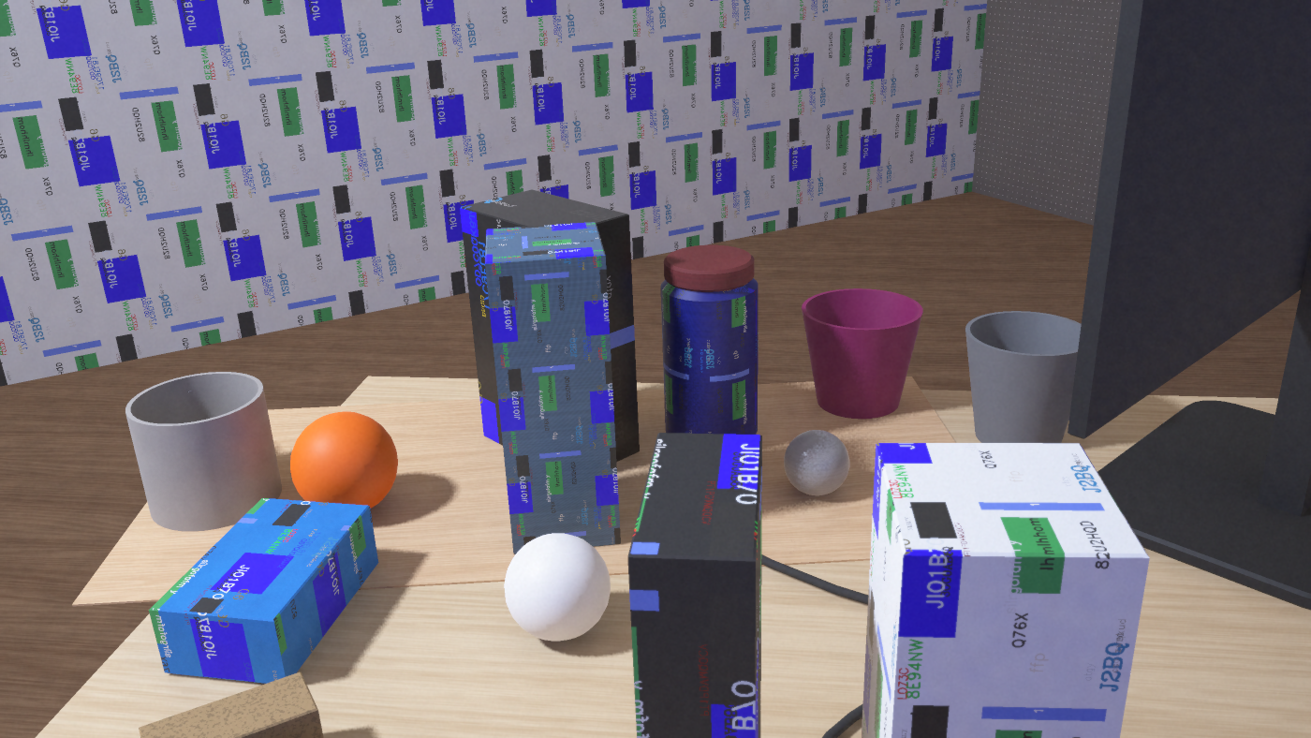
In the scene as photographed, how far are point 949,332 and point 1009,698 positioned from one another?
112.89 inches

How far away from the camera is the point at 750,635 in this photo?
0.34m

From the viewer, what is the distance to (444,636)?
0.61 metres

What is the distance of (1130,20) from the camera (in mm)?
413

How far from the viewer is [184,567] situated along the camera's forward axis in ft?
2.22

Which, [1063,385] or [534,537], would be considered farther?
[1063,385]

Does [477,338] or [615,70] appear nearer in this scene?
[477,338]

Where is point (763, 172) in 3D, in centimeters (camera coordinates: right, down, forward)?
(38.3, -69.5, 394.0)

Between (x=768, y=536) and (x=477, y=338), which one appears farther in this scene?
(x=477, y=338)

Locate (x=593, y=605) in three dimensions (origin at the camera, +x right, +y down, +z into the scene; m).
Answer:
(-0.032, 0.123, 0.579)

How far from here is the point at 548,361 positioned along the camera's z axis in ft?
2.07

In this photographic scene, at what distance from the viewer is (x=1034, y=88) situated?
13.380ft

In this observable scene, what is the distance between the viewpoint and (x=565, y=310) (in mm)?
621

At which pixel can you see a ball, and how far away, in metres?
(817, 463), 0.707 metres

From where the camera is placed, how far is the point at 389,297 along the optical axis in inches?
134.17

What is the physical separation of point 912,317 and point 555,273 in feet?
1.11

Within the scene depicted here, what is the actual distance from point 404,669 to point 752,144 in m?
3.46

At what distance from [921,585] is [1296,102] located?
39.6 cm
